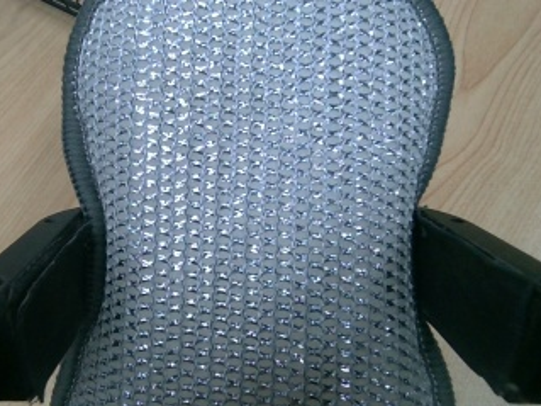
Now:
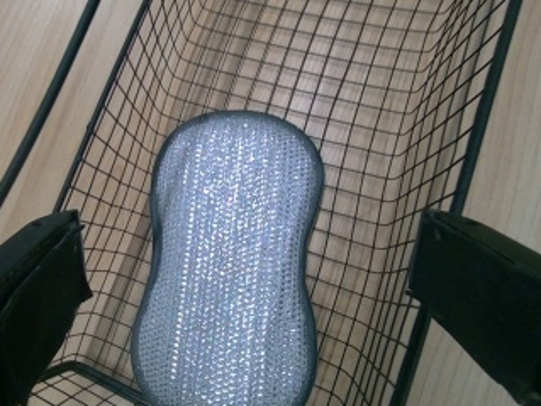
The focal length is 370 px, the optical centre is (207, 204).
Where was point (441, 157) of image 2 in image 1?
out of view
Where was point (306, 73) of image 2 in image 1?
out of view
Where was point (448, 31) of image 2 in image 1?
out of view
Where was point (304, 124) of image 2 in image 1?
out of view
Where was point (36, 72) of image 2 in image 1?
out of view
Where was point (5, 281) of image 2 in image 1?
on the gripper
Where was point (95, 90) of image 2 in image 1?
out of view
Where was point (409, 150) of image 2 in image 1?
out of view
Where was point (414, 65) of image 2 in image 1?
out of view
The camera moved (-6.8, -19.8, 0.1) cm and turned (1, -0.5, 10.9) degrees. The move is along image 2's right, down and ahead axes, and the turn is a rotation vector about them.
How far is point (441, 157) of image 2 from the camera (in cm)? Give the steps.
Match in image 1: out of view, so can't triangulate
Depth by eye ≈ 20.0 cm
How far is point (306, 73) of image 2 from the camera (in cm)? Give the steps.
Match in image 1: out of view, so can't triangulate
Depth by eye ≈ 22.6 cm
